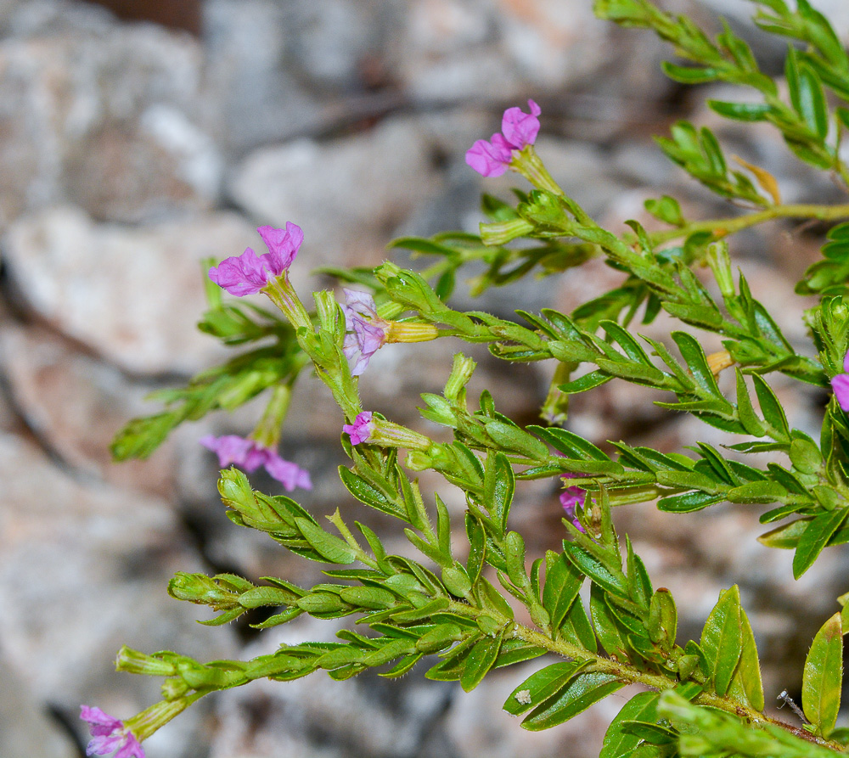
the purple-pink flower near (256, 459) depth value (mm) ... 162
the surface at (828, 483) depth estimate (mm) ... 127
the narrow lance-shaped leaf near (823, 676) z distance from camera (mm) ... 121
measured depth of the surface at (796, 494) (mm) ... 126
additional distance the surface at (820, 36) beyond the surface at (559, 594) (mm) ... 37
